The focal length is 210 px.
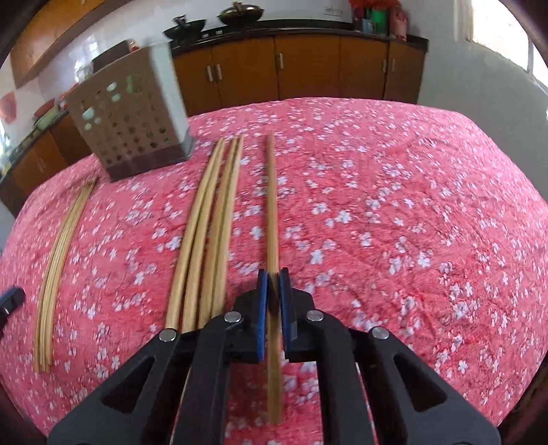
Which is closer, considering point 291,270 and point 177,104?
point 291,270

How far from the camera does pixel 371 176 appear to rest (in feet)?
0.597

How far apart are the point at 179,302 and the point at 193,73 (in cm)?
136.1

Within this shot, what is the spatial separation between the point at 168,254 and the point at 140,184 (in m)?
0.118

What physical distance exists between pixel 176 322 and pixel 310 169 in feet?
0.552

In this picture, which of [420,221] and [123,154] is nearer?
[420,221]

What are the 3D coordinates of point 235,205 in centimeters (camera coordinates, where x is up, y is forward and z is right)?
(1.4, 17.1, -3.2)

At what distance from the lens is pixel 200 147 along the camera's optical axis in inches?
9.48

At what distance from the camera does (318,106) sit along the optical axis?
295 mm

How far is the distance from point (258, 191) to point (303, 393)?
0.154 meters

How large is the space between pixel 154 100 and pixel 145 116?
2.1 cm

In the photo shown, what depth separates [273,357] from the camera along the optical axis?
97 mm

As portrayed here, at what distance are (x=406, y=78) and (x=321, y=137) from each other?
161.8 cm

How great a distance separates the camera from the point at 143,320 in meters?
0.113

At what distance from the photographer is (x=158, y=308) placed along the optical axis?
0.391 ft

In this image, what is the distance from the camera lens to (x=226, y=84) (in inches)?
42.94

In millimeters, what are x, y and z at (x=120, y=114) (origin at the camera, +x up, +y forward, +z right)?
(114, 158, -163)

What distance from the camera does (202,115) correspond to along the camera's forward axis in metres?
0.306

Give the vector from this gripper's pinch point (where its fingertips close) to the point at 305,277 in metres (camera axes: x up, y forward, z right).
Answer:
(0.002, -0.001, 0.019)

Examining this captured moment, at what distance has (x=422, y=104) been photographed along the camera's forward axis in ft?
3.938

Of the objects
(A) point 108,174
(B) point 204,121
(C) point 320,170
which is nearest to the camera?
(C) point 320,170

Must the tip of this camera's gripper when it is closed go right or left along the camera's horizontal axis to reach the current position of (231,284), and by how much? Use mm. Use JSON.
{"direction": "left", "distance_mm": 28}

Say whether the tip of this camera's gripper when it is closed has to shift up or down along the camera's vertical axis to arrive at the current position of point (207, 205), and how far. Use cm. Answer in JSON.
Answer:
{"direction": "up", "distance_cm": 5.1}

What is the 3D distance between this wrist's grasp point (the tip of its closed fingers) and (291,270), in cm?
1.2

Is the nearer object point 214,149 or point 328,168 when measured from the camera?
point 328,168

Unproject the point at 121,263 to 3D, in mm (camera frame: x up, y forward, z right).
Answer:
(-34, 141, -128)

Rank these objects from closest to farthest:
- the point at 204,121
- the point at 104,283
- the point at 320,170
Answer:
1. the point at 104,283
2. the point at 320,170
3. the point at 204,121
